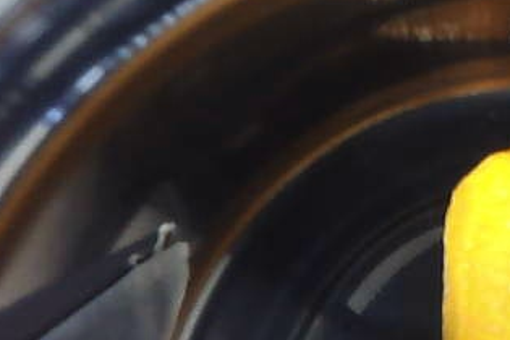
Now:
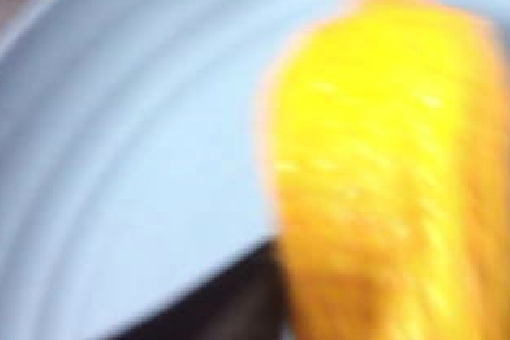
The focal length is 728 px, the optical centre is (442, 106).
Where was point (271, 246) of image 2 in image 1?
on the gripper
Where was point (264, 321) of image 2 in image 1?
on the gripper
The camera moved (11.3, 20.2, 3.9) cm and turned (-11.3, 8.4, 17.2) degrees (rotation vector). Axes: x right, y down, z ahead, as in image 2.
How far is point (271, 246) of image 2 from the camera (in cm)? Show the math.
Match in image 1: it moves with the camera, so can't triangulate
Depth by eye ≈ 11.8 cm
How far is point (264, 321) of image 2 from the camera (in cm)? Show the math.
Match in image 1: it moves with the camera, so can't triangulate
Depth by eye ≈ 11.1 cm
